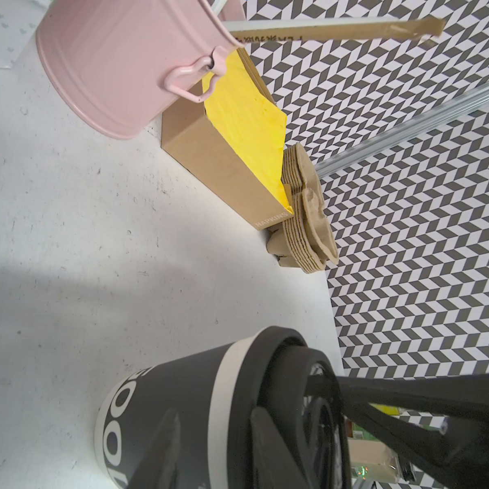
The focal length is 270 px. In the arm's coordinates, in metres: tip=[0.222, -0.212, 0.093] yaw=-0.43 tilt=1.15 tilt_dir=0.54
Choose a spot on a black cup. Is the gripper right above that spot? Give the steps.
Black cup: at (189, 377)
Where the gripper would land: (67, 413)
Gap right in the image: about 0.014 m
Gap up in the image: about 0.015 m
Image right, in the arm's axes = (cos(yaw), sin(yaw)) = (cos(-0.43), sin(-0.43)) = (0.909, -0.417)
Image up, in the arm's axes = (-sin(yaw), cos(yaw)) = (0.417, 0.909)
Move = gap right * image right + gap up * image up = 0.014 * (0.909, -0.417) + 0.015 * (0.417, 0.909) = (0.019, 0.008) m
New position = tip + move = (0.222, -0.212) + (0.019, 0.008) = (0.241, -0.204) m
Distance to move = sqrt(0.019^2 + 0.008^2) = 0.021 m
Lined up (within 0.02 m)? 0.021 >= 0.02, so no
